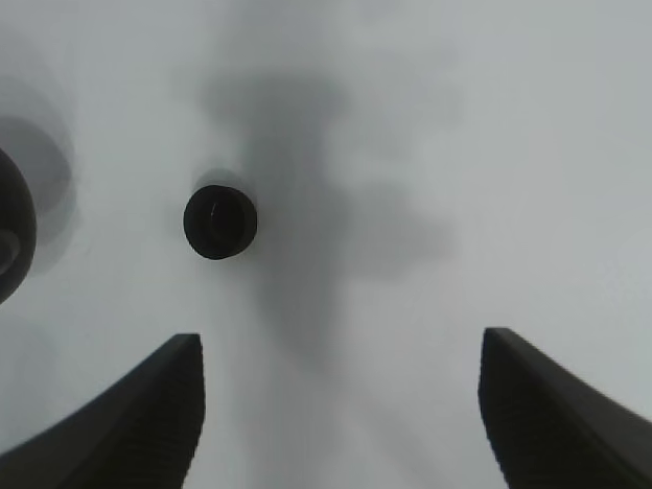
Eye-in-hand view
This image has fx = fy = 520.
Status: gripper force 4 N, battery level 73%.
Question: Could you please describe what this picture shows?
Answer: A small black cylindrical object stands on a plain pale grey surface, with part of a dark rounded object at the left edge, soft shadows across the surface, and two dark gripper fingers at the bottom corners.

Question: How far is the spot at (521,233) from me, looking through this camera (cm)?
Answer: About 29.5 centimeters.

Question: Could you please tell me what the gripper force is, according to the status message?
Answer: The gripper force is 4 N.

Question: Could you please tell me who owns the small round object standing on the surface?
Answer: Sorry, the photo can't show that.

